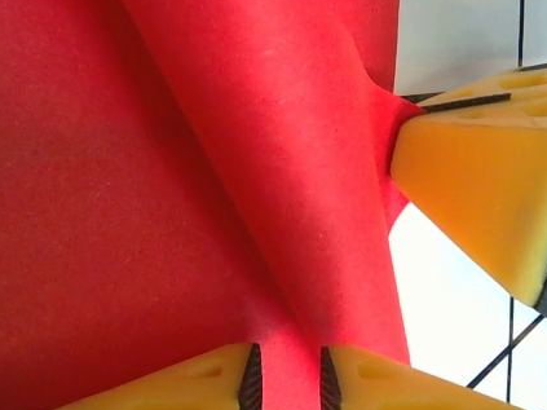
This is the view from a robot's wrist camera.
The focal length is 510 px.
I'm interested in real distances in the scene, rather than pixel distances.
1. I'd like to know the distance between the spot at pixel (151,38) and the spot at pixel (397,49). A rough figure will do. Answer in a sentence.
The spot at pixel (151,38) and the spot at pixel (397,49) are 71 millimeters apart.
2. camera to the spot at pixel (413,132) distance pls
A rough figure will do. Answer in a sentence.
From where the picture was taken, the spot at pixel (413,132) is about 107 millimeters away.
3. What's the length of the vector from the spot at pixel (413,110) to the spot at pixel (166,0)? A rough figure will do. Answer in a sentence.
The estimated distance from the spot at pixel (166,0) to the spot at pixel (413,110) is 62 millimeters.
